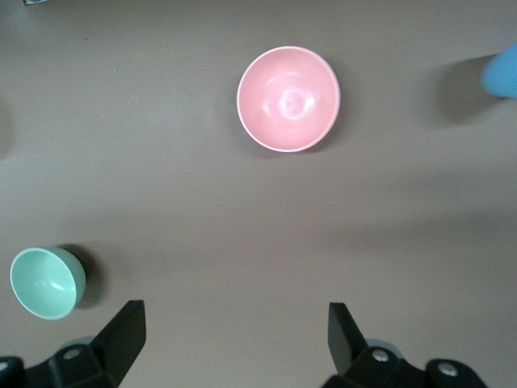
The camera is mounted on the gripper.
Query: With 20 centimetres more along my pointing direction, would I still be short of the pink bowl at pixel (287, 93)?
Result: yes
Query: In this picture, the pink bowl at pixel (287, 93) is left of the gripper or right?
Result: right
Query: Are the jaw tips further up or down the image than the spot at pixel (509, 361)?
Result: up
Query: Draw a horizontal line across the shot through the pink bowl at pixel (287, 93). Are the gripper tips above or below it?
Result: below
